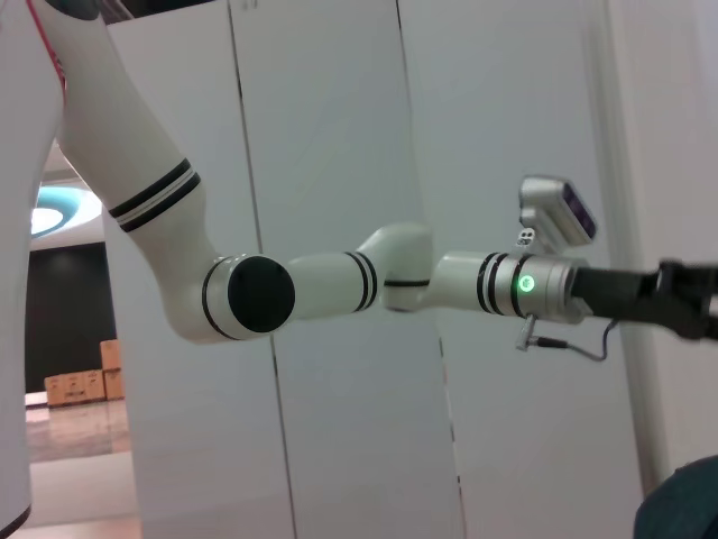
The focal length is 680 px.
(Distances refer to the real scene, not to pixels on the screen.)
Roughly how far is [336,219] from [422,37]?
17.82 inches

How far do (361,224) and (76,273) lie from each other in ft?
16.809

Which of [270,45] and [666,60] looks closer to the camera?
[666,60]

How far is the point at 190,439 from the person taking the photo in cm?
156.1

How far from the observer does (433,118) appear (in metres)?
1.540

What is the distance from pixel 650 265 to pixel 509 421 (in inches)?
17.60

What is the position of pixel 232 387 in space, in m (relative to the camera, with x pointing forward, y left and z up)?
(1.568, 0.308, -0.269)

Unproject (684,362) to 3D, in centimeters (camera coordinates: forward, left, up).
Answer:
(125.3, -58.1, -16.6)

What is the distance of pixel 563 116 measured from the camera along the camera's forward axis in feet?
4.842

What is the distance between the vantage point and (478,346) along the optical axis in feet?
4.979

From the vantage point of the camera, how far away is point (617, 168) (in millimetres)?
1456

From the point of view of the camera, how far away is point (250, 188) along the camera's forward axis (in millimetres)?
1613

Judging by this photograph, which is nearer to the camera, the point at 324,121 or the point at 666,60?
the point at 666,60

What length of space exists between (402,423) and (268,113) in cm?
79.0

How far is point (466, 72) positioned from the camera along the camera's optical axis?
151.3 centimetres

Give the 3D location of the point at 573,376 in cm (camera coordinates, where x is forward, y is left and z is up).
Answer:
(147.7, -44.8, -22.8)

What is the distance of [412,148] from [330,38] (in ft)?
1.043

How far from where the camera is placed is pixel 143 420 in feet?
5.144

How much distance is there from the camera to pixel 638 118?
4.305 feet

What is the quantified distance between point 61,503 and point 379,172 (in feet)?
8.463

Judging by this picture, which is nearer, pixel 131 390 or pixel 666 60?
pixel 666 60
